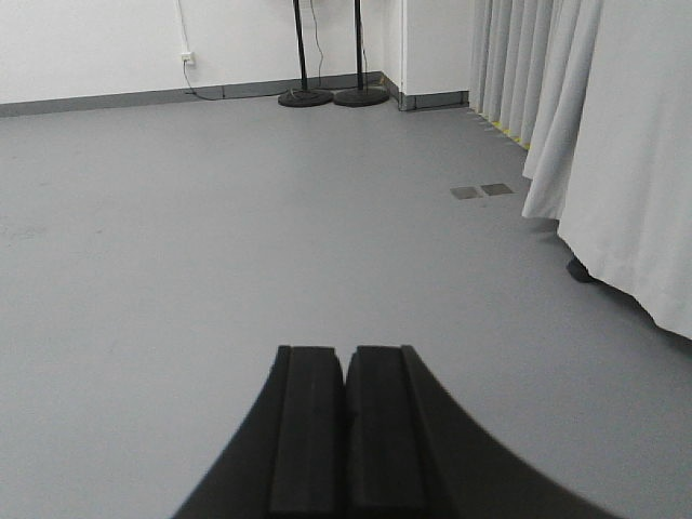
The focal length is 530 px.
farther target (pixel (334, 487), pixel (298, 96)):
pixel (298, 96)
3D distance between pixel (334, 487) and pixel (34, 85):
4.4 meters
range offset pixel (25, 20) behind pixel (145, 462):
2.4 meters
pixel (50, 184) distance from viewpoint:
2.7 meters
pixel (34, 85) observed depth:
3.8 meters
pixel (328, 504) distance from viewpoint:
0.1 meters
